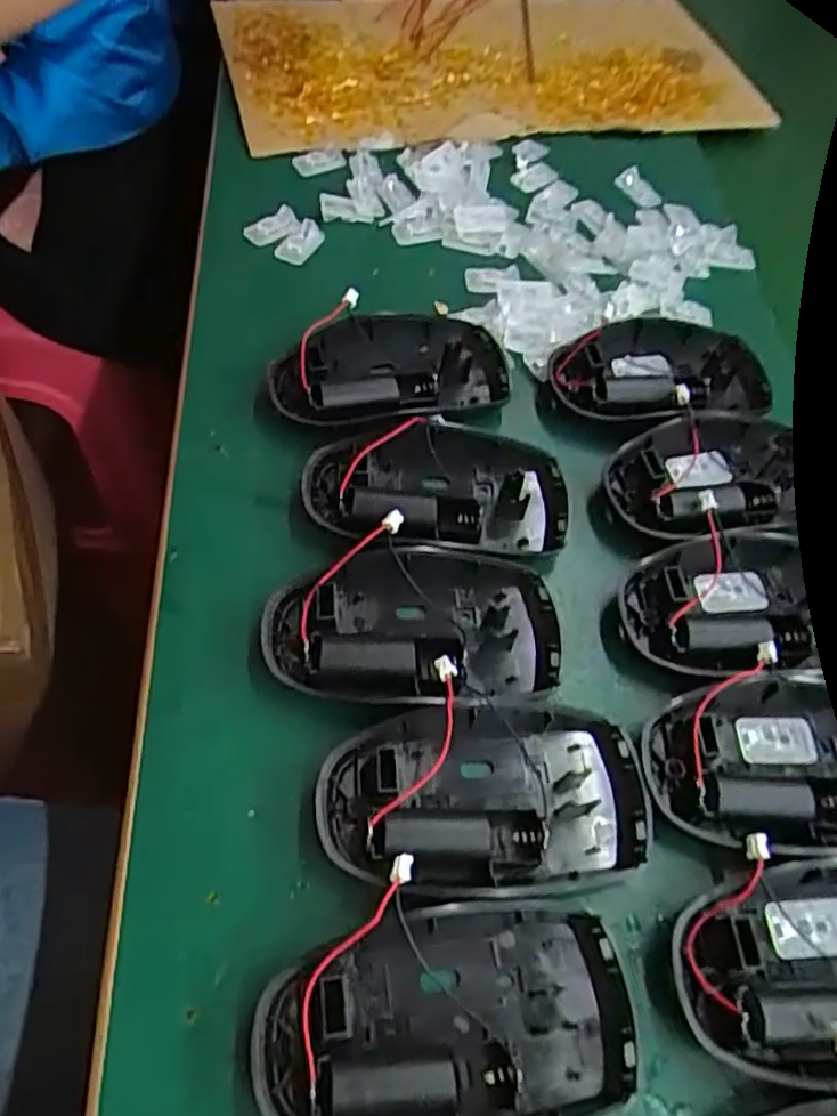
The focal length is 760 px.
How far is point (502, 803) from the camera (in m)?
0.234
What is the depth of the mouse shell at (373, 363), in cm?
33.6
